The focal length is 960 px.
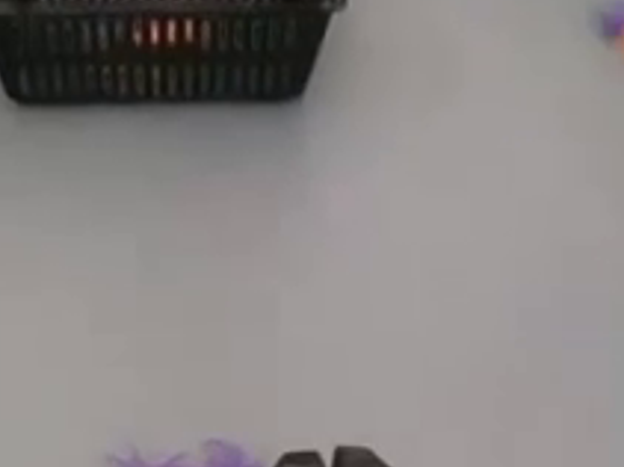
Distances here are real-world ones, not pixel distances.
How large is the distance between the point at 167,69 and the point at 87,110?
0.04m

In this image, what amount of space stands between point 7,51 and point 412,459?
0.24 m

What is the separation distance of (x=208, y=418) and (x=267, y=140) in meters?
0.15

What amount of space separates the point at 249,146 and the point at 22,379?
153 millimetres

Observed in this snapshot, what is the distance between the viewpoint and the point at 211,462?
28.8cm

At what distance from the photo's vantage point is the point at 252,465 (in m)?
0.29

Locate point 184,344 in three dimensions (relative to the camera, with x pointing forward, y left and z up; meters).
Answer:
(0.325, 0.044, -0.038)

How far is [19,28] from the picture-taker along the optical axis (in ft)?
1.28

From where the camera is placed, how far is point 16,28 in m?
0.39

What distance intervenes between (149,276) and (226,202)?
0.05 meters

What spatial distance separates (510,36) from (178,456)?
29.9cm

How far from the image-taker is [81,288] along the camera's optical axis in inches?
13.43

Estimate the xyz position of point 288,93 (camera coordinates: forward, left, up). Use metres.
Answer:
(0.433, 0.011, 0.060)

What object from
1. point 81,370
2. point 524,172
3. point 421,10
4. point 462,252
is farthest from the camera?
point 421,10

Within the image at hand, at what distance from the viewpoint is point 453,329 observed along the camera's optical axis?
0.34 meters

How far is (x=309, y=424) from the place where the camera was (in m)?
0.30

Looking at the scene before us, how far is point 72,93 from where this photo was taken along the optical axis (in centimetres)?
42.0

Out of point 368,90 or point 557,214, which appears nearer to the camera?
point 557,214

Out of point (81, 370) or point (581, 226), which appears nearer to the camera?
point (81, 370)

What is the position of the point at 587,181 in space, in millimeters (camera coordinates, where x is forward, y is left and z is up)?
(414, -112, 20)

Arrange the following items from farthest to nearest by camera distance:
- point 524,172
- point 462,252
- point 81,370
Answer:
1. point 524,172
2. point 462,252
3. point 81,370

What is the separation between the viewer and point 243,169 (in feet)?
1.32

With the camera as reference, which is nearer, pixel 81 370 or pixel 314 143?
pixel 81 370
